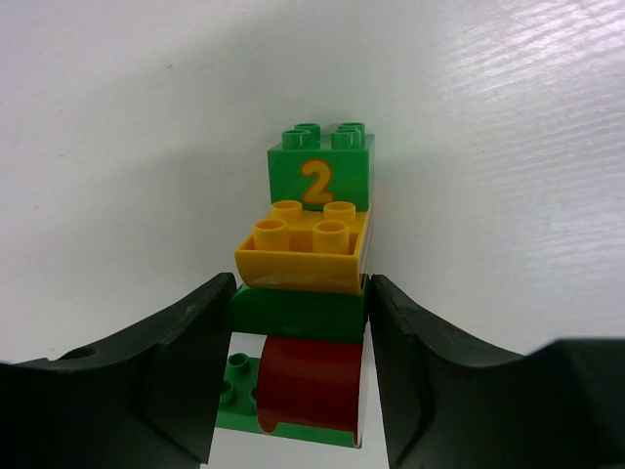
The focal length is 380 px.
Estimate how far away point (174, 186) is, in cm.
16.8
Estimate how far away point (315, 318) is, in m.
0.120
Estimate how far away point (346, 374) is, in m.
0.117
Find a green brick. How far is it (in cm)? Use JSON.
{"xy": [344, 150], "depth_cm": 11.9}
